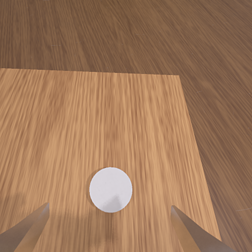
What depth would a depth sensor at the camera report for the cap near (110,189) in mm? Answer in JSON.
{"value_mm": 200}
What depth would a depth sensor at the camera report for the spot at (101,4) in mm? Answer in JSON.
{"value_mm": 431}
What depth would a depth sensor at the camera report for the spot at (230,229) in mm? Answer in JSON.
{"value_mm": 207}
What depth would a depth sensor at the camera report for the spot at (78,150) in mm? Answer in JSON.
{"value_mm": 231}
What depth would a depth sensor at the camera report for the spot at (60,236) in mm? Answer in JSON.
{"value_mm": 181}
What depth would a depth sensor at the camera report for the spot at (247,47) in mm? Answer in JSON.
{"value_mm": 393}
